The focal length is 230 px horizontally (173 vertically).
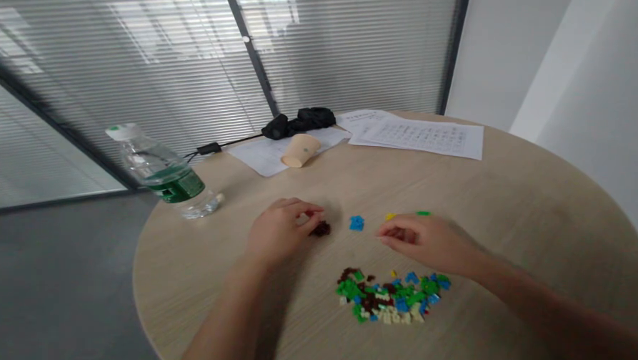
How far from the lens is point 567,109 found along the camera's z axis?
0.727 metres

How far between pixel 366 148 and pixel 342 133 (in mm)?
119

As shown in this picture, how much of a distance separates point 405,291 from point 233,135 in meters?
1.383

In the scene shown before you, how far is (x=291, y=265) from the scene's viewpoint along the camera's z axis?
1.154ft

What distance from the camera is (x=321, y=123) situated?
666mm

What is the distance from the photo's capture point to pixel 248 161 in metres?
0.602

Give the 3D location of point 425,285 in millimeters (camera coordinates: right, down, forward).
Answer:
(130, 165, 294)

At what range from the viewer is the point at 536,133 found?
0.841m

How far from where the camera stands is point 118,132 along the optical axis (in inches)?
12.37

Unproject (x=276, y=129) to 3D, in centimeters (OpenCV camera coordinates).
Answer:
(-12.1, -19.5, 64.8)

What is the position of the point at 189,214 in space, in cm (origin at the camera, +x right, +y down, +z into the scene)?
(-22.7, 7.5, 46.3)

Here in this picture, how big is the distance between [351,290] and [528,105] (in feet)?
3.592

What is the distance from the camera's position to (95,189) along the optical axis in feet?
5.424

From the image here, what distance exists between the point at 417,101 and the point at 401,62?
1.113 feet

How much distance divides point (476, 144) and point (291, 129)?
506 mm

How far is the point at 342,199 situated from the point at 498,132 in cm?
49.3

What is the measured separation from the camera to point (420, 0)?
894 millimetres

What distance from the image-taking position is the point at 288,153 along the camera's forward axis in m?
0.527
